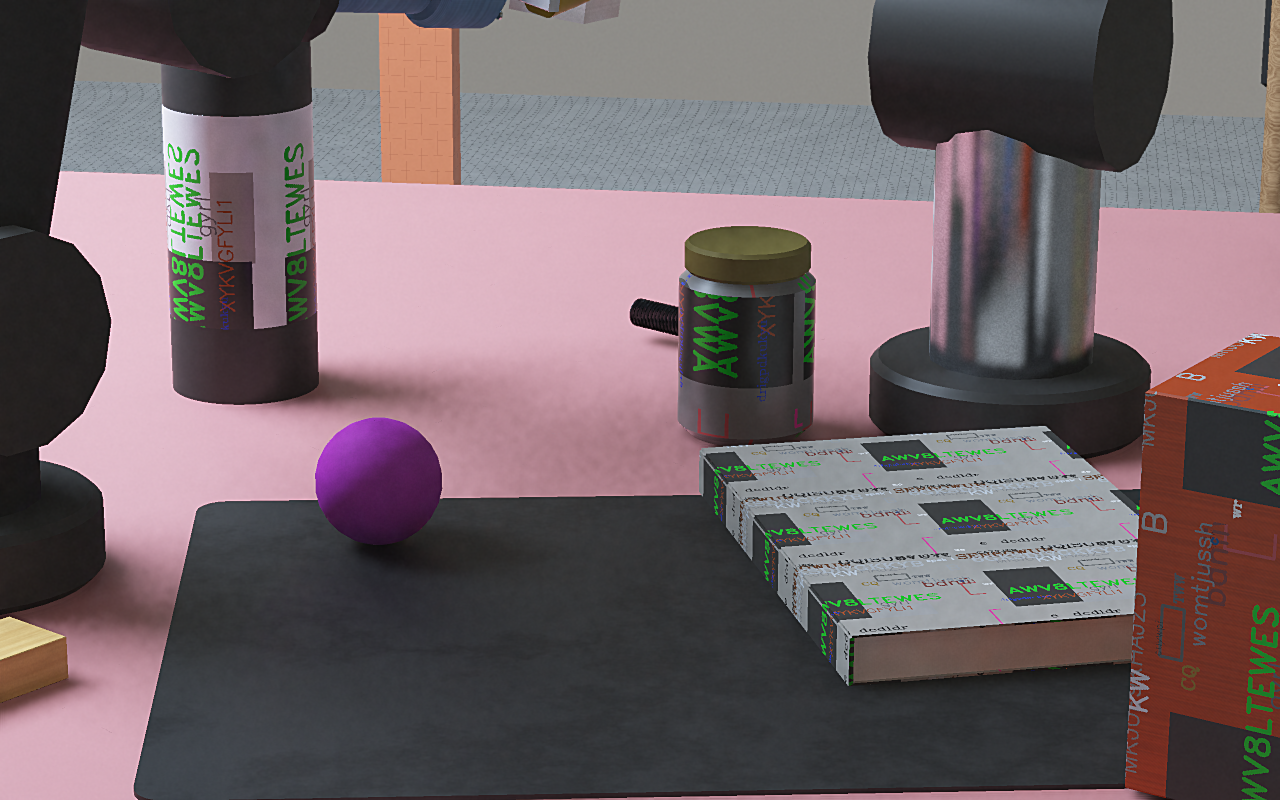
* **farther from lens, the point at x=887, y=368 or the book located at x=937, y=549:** point at x=887, y=368
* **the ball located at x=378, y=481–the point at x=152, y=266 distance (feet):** 2
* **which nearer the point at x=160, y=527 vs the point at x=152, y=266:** point at x=160, y=527
